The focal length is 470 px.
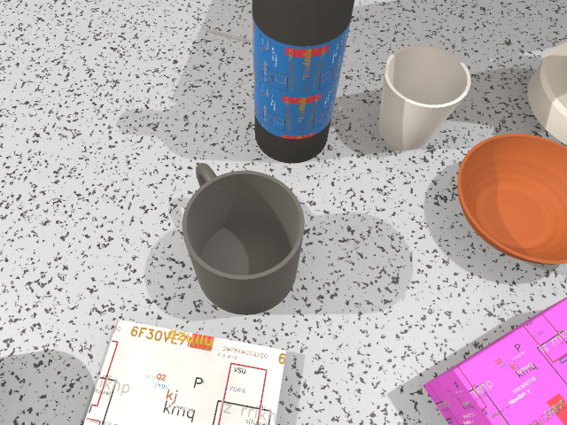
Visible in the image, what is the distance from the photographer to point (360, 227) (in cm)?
44.4

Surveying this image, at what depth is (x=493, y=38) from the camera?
1.877 ft

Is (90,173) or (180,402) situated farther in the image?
(90,173)

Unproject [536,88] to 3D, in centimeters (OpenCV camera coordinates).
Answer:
(26.4, -13.0, 50.7)

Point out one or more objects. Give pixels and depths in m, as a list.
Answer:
- mug [244,239]: 0.429 m
- cup [422,85]: 0.483 m
- bowl [534,199]: 0.462 m

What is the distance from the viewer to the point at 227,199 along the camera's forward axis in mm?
394

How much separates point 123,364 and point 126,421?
4.1 centimetres

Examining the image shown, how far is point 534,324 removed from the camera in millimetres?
336

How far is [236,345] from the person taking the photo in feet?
1.224

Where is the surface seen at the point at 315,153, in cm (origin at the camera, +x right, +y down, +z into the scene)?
(3.2, -5.9, 47.6)

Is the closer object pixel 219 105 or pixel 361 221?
pixel 361 221

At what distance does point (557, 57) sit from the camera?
1.674ft

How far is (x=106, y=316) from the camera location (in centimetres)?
39.4

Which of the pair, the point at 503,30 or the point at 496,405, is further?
the point at 503,30

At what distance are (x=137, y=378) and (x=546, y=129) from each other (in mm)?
463

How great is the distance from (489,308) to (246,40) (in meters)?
0.387

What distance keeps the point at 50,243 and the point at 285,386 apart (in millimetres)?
247

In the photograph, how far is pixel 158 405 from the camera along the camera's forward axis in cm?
34.9
